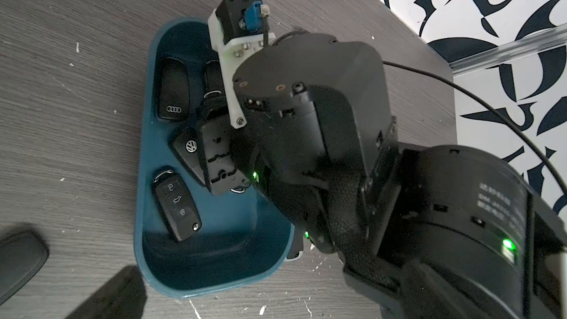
distance, fingertips to the black car key near (173,197) = 21.4cm
